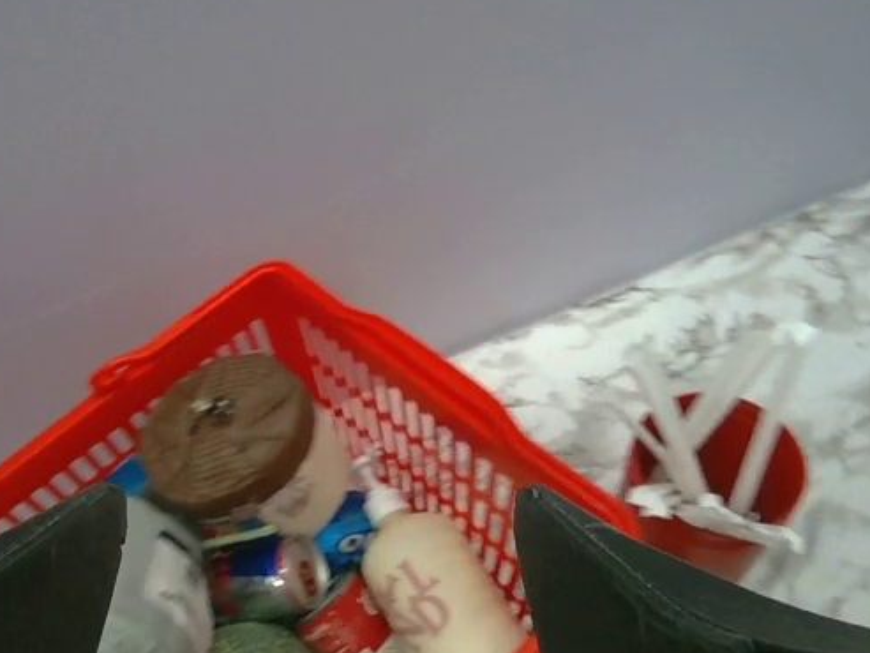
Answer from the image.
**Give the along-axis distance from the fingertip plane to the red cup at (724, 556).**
5.0 inches more.

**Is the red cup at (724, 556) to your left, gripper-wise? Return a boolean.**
False

